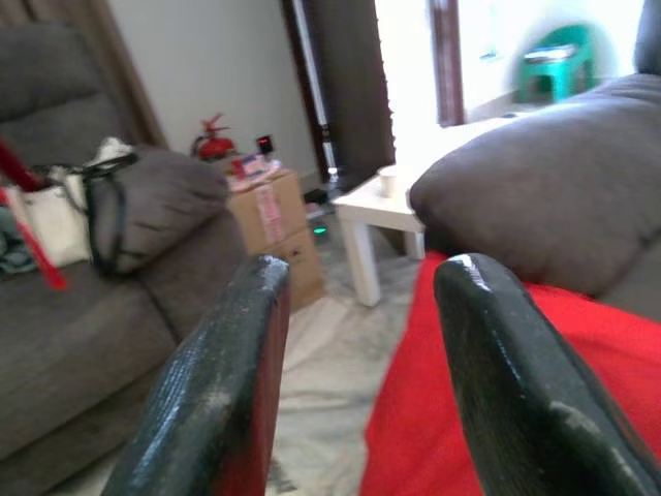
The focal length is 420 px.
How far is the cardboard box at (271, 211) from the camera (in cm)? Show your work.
Real span ≈ 16.7 cm
Endpoints: (258, 186), (285, 238)
Span in the image = √((285 − 258)² + (238 − 186)²) = 59 px
Depth = focal length × real span / span in the image = 420 × 16.7 / 59 = 118.9 cm
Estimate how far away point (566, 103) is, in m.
0.725
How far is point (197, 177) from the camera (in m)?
0.831
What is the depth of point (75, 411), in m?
0.800
